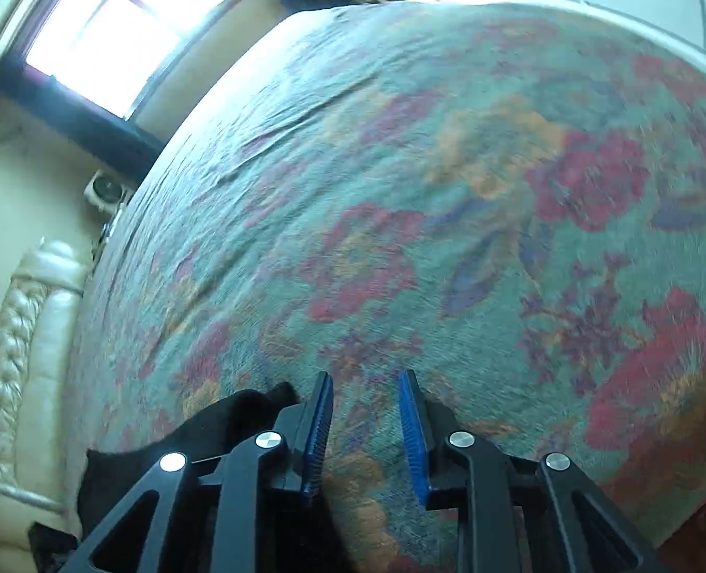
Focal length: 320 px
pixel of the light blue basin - can't see any light blue basin
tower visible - no
closer one (the point at (439,367), the point at (212,268)) - the point at (439,367)
distance camera to the bedspread at pixel (470,198) - 6.1 in
